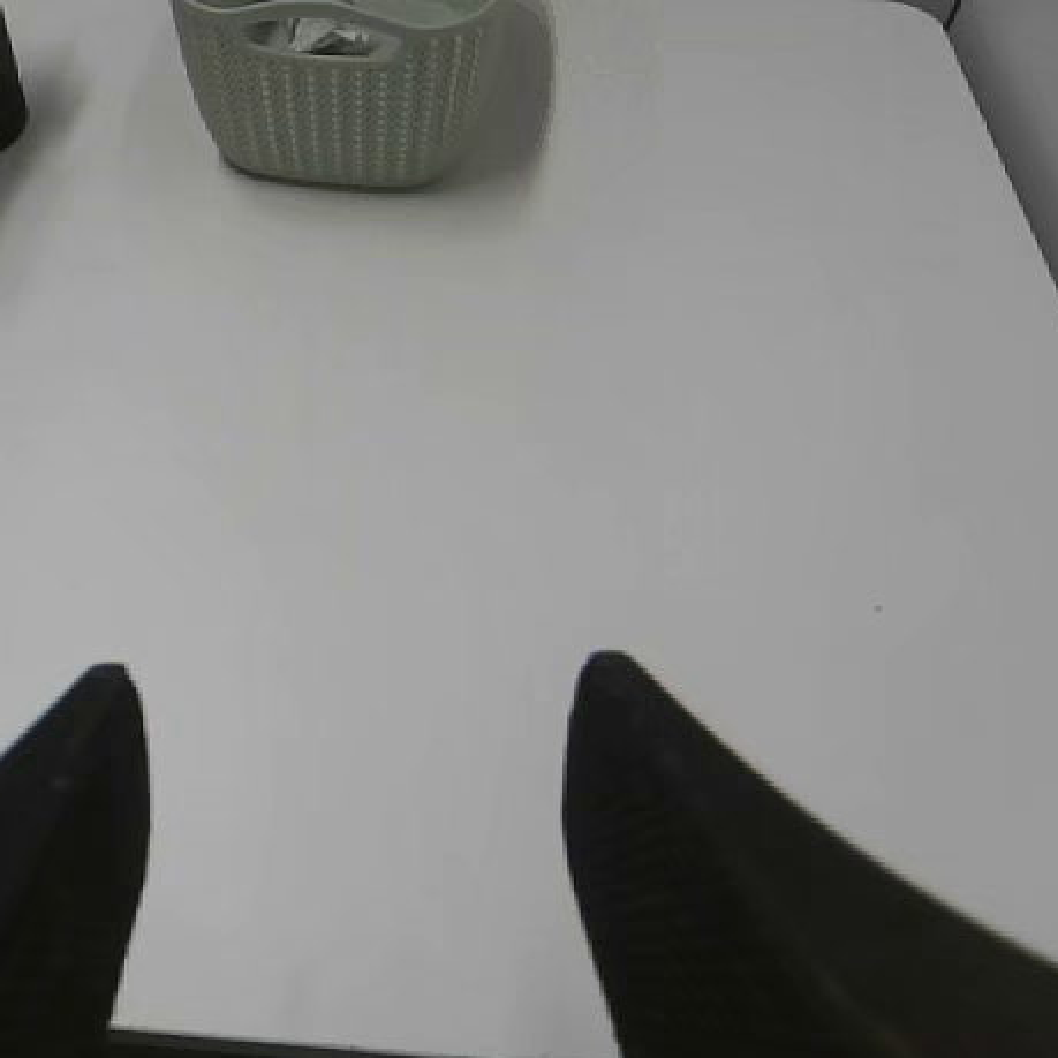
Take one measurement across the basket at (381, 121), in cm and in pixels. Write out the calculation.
Real span ≈ 13.2 cm
Edges: (194, 94), (489, 94)
Span in the image = 489 − 194 = 295 px
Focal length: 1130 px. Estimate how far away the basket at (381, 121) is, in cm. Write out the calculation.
Depth = focal length × real span / span in the image = 1130 × 13.2 / 295 = 50.6 cm
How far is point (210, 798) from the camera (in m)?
0.342
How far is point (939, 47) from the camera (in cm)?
60.6
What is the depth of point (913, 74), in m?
0.589
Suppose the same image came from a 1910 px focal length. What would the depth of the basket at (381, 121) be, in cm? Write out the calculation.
Depth = focal length × real span / span in the image = 1910 × 13.2 / 295 = 85.5 cm
